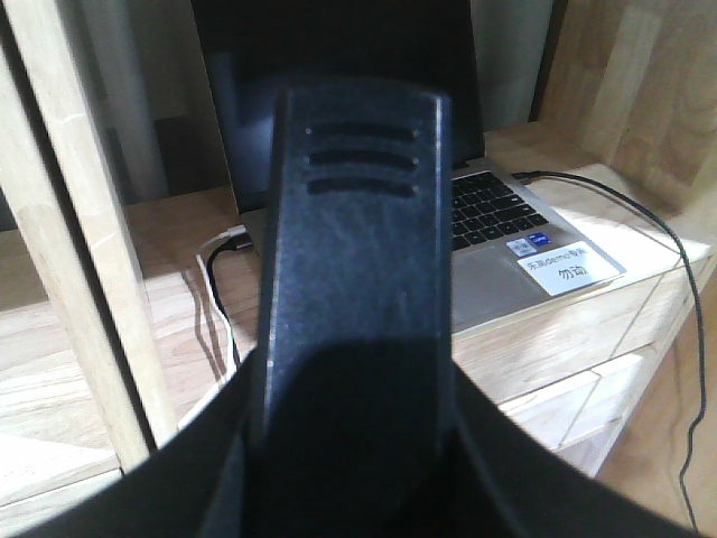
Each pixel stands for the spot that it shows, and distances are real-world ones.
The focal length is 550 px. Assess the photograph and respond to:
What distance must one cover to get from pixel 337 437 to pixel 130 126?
2.050ft

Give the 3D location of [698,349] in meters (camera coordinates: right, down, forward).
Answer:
(0.429, 0.127, 0.677)

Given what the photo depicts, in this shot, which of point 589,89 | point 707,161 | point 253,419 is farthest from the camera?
point 589,89

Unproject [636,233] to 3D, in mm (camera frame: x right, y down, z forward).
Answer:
(303, -12, 579)

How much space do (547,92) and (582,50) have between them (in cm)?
8.1

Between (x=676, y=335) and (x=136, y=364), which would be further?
(x=676, y=335)

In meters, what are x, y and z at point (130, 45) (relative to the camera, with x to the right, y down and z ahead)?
(-0.225, -0.209, 0.581)

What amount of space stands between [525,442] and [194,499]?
0.045 meters

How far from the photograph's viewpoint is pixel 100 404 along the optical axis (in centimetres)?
34.2

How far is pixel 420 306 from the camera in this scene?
89 millimetres

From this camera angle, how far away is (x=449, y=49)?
0.622 metres

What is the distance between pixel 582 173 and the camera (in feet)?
2.204

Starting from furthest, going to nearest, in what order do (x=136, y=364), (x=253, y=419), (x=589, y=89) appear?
(x=589, y=89) > (x=136, y=364) > (x=253, y=419)

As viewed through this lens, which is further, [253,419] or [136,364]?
[136,364]

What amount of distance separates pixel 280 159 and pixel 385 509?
0.057 meters

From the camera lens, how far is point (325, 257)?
8.8 cm

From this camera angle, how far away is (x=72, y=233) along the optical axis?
275mm

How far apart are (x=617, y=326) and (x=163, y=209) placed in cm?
50.3

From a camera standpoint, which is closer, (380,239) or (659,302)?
(380,239)

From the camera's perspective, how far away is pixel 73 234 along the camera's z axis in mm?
276

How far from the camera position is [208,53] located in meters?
0.523

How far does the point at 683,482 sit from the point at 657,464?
0.135 feet

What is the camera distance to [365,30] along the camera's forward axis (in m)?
0.574
